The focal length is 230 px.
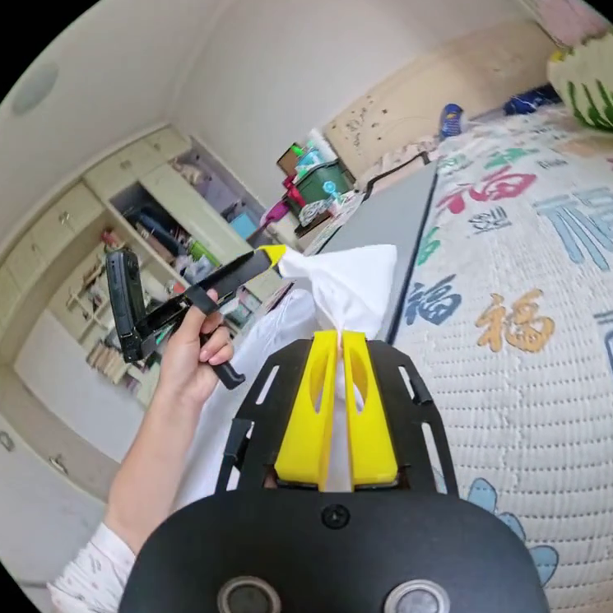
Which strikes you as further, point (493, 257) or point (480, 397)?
point (493, 257)

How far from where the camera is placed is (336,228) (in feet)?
5.01

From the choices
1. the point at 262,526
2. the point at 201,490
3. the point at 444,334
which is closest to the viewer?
the point at 262,526

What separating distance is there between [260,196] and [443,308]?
3837 mm

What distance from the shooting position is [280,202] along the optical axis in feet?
10.25

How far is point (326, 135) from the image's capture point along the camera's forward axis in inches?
96.74

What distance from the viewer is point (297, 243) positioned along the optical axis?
3.11 m

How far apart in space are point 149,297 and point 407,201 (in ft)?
12.51

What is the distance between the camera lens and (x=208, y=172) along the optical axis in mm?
3643

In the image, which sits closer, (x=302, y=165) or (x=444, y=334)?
(x=444, y=334)

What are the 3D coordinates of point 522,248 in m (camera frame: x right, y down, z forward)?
(0.312, -0.100, 0.243)

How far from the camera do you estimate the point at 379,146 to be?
2160 mm

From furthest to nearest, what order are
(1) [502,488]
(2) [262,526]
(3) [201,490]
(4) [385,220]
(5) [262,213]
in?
1. (5) [262,213]
2. (4) [385,220]
3. (3) [201,490]
4. (1) [502,488]
5. (2) [262,526]

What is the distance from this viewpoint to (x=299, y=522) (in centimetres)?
3.8

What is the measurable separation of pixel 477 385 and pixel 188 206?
161.48 inches

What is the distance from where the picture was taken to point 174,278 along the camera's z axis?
313.6 centimetres

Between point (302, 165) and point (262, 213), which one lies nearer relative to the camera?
point (302, 165)

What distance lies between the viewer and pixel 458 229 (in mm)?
406

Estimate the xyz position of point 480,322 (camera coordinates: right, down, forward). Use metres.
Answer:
(0.209, 0.013, 0.228)

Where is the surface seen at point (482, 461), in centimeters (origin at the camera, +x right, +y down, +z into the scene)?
(14.7, 12.7, 12.8)

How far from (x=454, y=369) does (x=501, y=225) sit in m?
0.31

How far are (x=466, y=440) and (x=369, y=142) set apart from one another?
2.89 metres

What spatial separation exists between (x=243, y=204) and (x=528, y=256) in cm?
431.7
